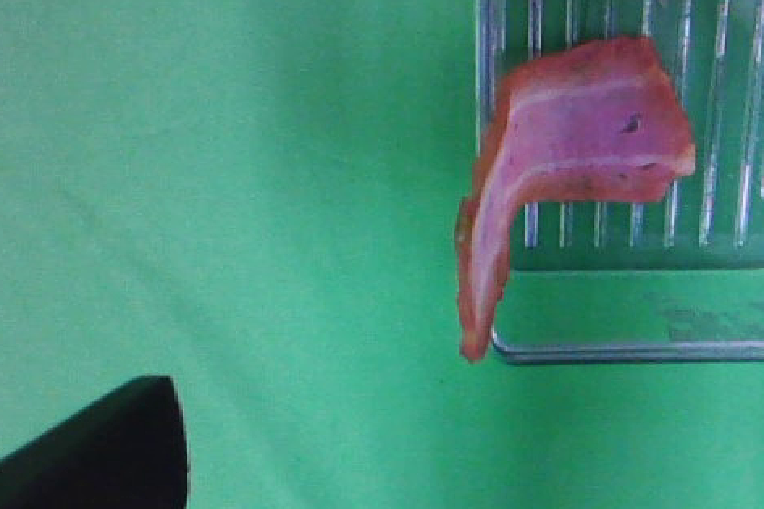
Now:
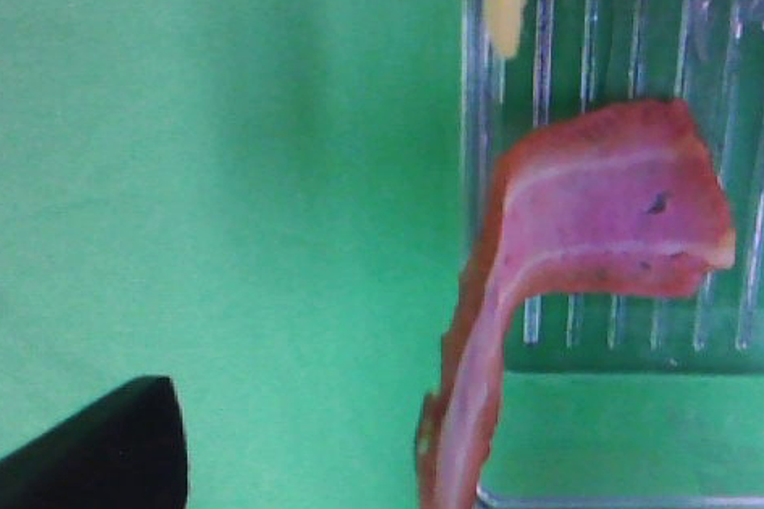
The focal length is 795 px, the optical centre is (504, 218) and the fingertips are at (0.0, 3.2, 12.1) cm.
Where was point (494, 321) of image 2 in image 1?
[503, 201]
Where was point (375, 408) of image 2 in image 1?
[403, 304]
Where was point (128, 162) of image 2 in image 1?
[198, 99]
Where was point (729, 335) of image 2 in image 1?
[693, 235]
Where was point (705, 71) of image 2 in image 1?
[665, 15]
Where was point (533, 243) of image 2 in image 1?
[531, 155]
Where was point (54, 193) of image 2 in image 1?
[137, 126]
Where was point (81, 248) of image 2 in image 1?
[159, 171]
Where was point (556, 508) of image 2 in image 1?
[558, 351]
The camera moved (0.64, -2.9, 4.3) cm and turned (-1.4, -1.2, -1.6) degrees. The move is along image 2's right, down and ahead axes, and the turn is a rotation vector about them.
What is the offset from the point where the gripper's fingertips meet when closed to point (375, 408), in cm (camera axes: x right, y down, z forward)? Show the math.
Same point in image 1: (403, 304)
Lens distortion: small
With the camera's turn undone = (403, 304) rotated by (1.4, 1.2, 1.6) degrees = (418, 282)
Disparity in y = 282 − 408 = -126 px
Pixels from centre = 282 − 218 = 64 px
Depth = (focal length × move down − pixels from centre × move ahead) / disparity = (795 × (-2.9) − 64 × 4.3) / (-126) = (-2305.5 − 275.2) / (-126) = -2580.7 / (-126) = 20.5 cm
Right of the camera = (x − centre x) × depth / focal length = (375 − 504) × 20.5 / 795 = -3.3 cm
Down from the camera = (y − centre y) × depth / focal length = (408 − 218) × 20.5 / 795 = 4.9 cm
From the fingertips = (right, down, depth) − fingertips = (-3.3, 4.9, 20.5) − (0.0, 3.2, 12.1) = (-3.3, 1.7, 8.4) cm
Between the fingers? no
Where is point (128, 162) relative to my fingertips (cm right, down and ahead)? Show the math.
Same point in image 1: (198, 99)
Lens distortion: small
With the camera's turn undone = (198, 99) rotated by (1.4, 1.2, 1.6) degrees = (219, 72)
Disparity in x = 219 − 128 = 91 px
Pixels from centre = 219 − 504 = -285 px
Depth = (focal length × move right − pixels from centre × move ahead) / disparity = (795 × 0.64 − (-285) × 4.3) / 91 = (508.8 − (-1225.5)) / 91 = 1734.3 / 91 = 19.1 cm
Right of the camera = (x − centre x) × depth / focal length = (128 − 504) × 19.1 / 795 = -9.0 cm
Down from the camera = (y − centre y) × depth / focal length = (162 − 218) × 19.1 / 795 = -1.3 cm
From the fingertips = (right, down, depth) − fingertips = (-9.0, -1.3, 19.1) − (0.0, 3.2, 12.1) = (-9.0, -4.5, 7.0) cm
Between the fingers? no
